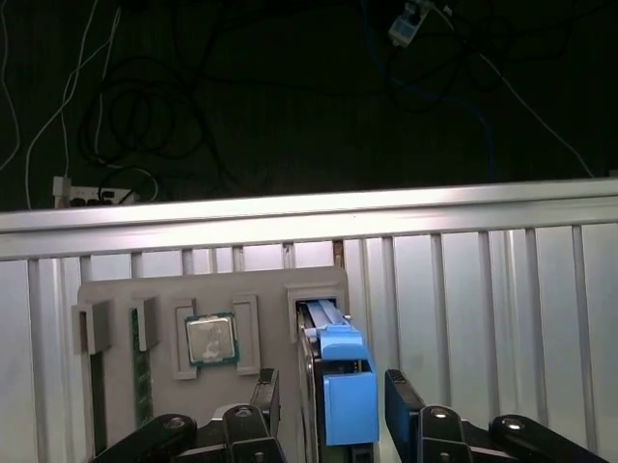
the processor chip located at (210, 340) aperture needed (mm)	34
the processor chip located at (210, 340) z distance from camera (mm)	278
shallower of the disk located at (340, 386) and the grey parts holder located at (116, 300)	disk
